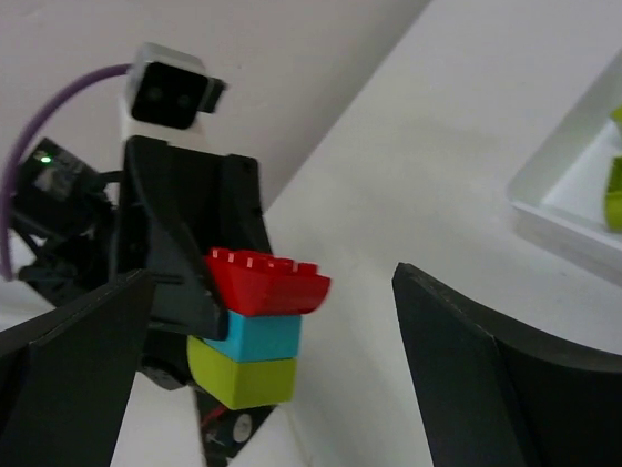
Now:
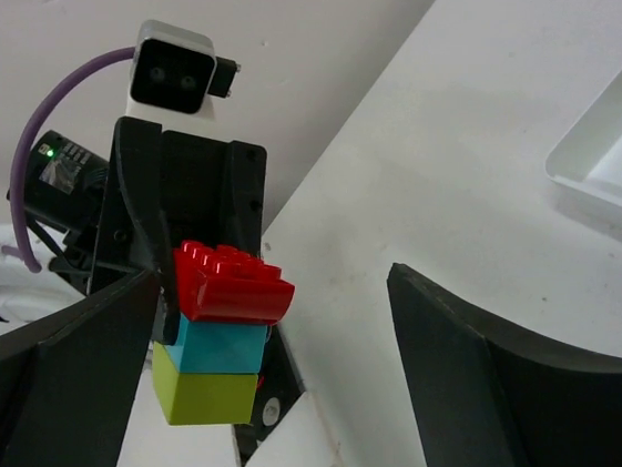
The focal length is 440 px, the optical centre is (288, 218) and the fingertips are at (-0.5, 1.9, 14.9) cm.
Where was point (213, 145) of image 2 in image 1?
[210, 159]
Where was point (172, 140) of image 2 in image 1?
[176, 155]
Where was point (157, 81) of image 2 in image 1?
[155, 100]
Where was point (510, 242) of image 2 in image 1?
[474, 262]
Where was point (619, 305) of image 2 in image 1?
[570, 319]
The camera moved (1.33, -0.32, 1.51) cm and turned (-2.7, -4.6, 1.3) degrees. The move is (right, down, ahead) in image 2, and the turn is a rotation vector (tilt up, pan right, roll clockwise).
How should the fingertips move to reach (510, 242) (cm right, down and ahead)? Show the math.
Match in image 1: (474, 262)
Lens distortion: small
Without the rotation = (474, 262) rotated by (2.7, 4.6, -1.3) degrees = (517, 238)
Parallax in x = 517 - 510 = 7 px, too small to triangulate
Depth by eye ~ 33.8 cm
Right of the camera ~ 17.3 cm
Down from the camera ~ 1.9 cm
From the fingertips = (right, down, depth) - fingertips = (17.3, 1.9, 33.8) - (-0.5, 1.9, 14.9) = (17.8, 0.0, 18.9) cm
Between the fingers? no
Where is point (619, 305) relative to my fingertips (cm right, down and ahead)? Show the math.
Match in image 1: (570, 319)
Lens distortion: small
Without the rotation = (570, 319) rotated by (2.7, 4.6, -1.3) degrees = (622, 295)
Parallax in y = 295 - 305 = -10 px
Pixels from centre = 295 - 218 = 77 px
Depth = (focal length * move down - pixels from centre * move ahead) / parallax = (440 * (-0.32) - 77 * 1.51) / (-10) = (-140.8 - 116.27) / (-10) = -257.07 / (-10) = 25.7 cm
Right of the camera ~ 19.7 cm
Down from the camera ~ 5.2 cm
From the fingertips = (right, down, depth) - fingertips = (19.7, 5.2, 25.7) - (-0.5, 1.9, 14.9) = (20.2, 3.3, 10.8) cm
Between the fingers? no
